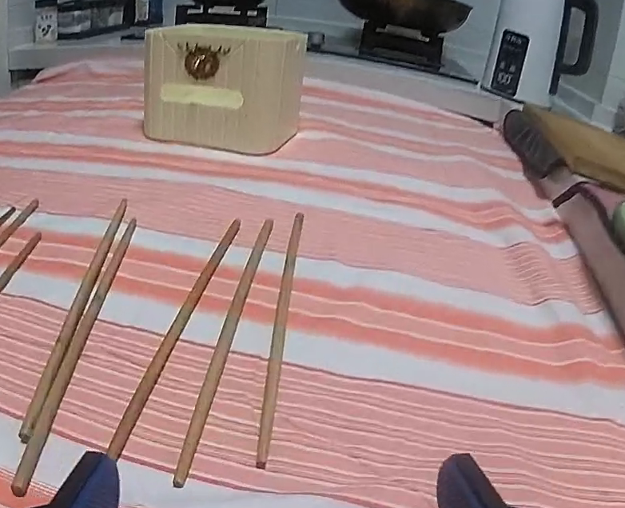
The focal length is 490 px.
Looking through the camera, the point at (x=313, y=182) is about 0.46 m away.
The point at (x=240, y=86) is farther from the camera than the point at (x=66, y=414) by 0.29 m.
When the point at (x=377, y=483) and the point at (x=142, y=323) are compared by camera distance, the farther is the point at (x=142, y=323).
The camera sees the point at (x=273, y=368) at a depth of 0.24 m.
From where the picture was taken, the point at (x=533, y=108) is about 0.66 m away.
